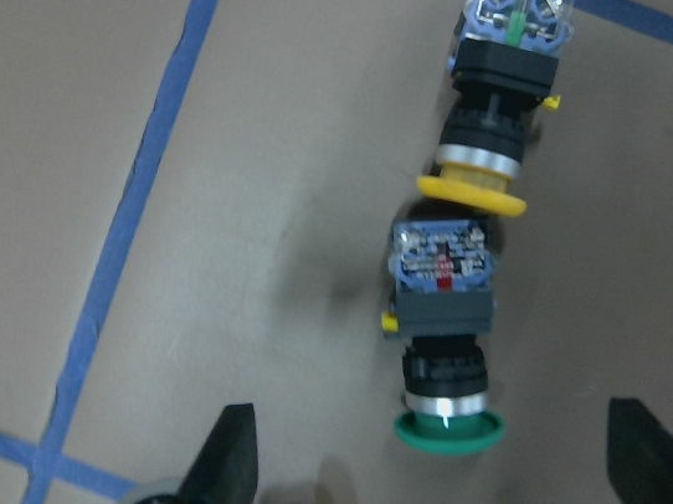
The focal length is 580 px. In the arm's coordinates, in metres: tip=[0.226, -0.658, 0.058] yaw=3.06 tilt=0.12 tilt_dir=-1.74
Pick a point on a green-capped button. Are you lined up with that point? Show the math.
Green-capped button: at (443, 386)
Going straight down, the gripper lands at: (419, 380)
Error right in the picture ≈ 0.008 m
Error up in the picture ≈ -0.002 m
Picture right, in the arm's axes = (cos(yaw), sin(yaw)) = (cos(3.06), sin(3.06)) = (-0.997, 0.082)
Picture up, in the arm's axes = (-sin(yaw), cos(yaw)) = (-0.082, -0.997)
Move = error right × picture right + error up × picture up = 0.008 × (-0.997, 0.082) + (-0.002) × (-0.082, -0.997) = (-0.008, 0.003) m
Target = tip + move = (0.226, -0.658) + (-0.008, 0.003) = (0.218, -0.655) m
Length of the move = √((-0.008)² + 0.003²) = 0.009 m
Lined up (within 0.02 m)? 0.009 < 0.02, so yes
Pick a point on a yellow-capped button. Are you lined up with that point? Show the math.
Yellow-capped button: at (491, 119)
Going straight down, the gripper lands at: (419, 380)
Error right in the picture ≈ 0.025 m
Error up in the picture ≈ 0.085 m
Picture right, in the arm's axes = (cos(yaw), sin(yaw)) = (cos(3.06), sin(3.06)) = (-0.997, 0.082)
Picture up, in the arm's axes = (-sin(yaw), cos(yaw)) = (-0.082, -0.997)
Move = error right × picture right + error up × picture up = 0.025 × (-0.997, 0.082) + 0.085 × (-0.082, -0.997) = (-0.032, -0.083) m
Target = tip + move = (0.226, -0.658) + (-0.032, -0.083) = (0.194, -0.741) m
Length of the move = √((-0.032)² + (-0.083)²) = 0.089 m
Lined up (within 0.02 m)? 0.089 ≥ 0.02, so no
